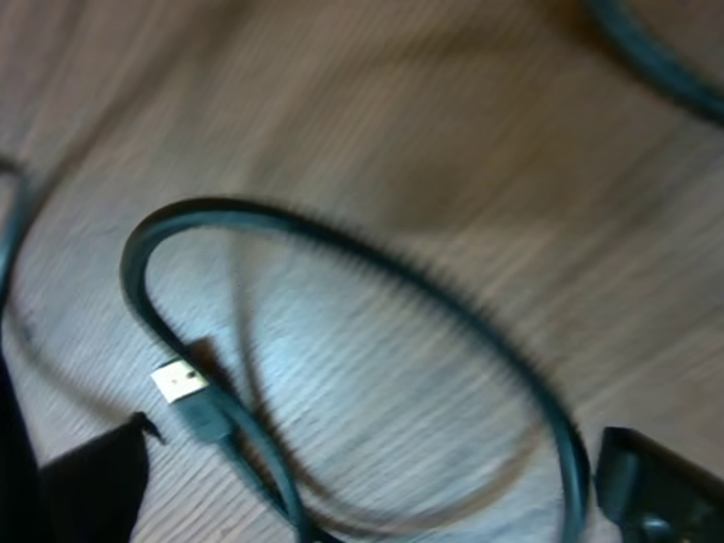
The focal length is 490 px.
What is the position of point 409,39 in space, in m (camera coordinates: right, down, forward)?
(0.011, -0.054, 0.113)

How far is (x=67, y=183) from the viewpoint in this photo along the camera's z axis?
159 millimetres

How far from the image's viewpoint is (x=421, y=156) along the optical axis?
4.77 inches

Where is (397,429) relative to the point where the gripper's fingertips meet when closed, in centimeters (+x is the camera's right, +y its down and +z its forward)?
(0.8, 1.4, 5.5)

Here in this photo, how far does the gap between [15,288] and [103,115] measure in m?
0.081

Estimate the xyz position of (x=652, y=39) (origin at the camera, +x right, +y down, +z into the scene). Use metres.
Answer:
(0.060, -0.048, 0.099)

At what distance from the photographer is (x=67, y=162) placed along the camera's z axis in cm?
15.6

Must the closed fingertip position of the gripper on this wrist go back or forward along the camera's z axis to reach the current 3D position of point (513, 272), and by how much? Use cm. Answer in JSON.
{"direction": "forward", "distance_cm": 2.8}

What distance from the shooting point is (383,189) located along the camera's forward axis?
5.00 inches

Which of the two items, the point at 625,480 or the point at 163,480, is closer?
the point at 625,480

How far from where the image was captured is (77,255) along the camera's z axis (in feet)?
0.550

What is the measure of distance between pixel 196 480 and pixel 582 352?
146 mm

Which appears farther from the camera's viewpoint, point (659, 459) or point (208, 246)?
point (208, 246)

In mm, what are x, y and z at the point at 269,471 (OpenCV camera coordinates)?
(-32, 70, 173)

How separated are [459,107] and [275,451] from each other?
0.124 m

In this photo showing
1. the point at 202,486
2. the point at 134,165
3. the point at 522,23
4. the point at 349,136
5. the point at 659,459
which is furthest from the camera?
the point at 202,486

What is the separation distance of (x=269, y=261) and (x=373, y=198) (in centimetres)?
3.8

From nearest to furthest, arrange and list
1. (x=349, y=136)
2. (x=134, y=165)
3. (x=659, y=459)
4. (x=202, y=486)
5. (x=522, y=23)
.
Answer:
(x=659, y=459)
(x=522, y=23)
(x=349, y=136)
(x=134, y=165)
(x=202, y=486)

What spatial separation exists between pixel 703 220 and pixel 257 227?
0.113 m

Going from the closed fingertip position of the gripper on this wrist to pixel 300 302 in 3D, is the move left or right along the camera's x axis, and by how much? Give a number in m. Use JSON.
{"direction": "left", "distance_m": 0.021}

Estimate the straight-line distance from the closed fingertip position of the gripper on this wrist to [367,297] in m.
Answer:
0.051

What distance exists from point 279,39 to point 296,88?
0.012m

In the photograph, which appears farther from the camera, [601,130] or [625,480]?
[601,130]

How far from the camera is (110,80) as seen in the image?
0.466ft

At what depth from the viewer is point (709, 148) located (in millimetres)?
101

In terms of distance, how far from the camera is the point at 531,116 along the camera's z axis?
11.1 cm

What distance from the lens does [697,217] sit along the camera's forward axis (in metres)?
0.106
